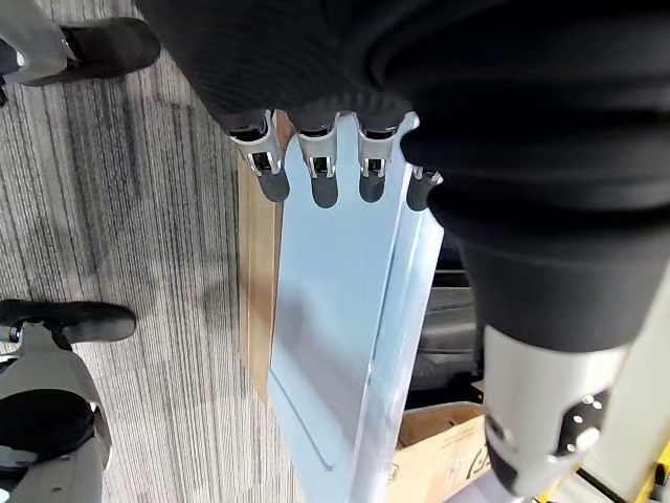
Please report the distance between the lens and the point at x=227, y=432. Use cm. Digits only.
75.2
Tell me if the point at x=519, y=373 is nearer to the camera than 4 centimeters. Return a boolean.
false
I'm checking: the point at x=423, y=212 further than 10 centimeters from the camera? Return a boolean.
true
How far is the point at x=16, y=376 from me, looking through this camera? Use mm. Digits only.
303
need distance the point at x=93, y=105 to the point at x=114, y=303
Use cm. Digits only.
30.7
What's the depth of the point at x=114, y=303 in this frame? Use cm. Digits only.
55.6
